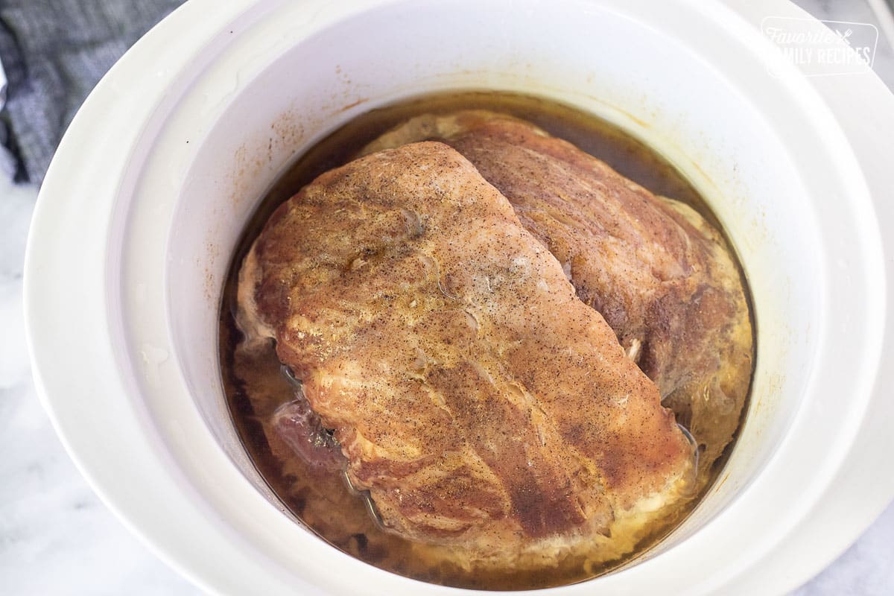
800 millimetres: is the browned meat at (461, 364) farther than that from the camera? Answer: no
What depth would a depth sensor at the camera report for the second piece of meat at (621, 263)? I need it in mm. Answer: Depth: 357 millimetres.
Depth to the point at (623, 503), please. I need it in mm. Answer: 342 millimetres from the camera.
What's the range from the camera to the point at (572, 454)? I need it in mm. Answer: Roughly 336 millimetres from the viewpoint.
